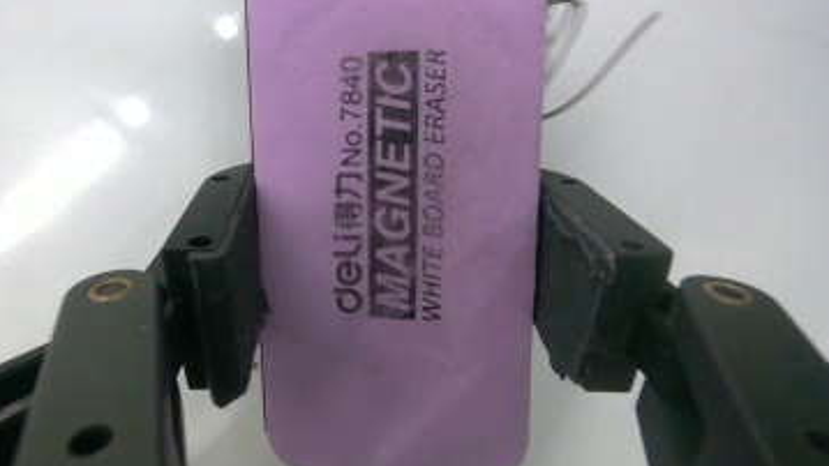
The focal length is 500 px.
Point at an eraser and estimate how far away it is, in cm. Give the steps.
Pixel: (396, 58)
Endpoints: (262, 228), (534, 228)
Size in pixels = 534 - 262 = 272 px
True size ~ 5.2 cm
Depth = focal length * true size / size in pixels = 500 * 5.2 / 272 = 9.6 cm
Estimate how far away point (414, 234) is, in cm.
9.7
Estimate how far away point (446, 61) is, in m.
0.09
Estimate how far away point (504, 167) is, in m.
0.09
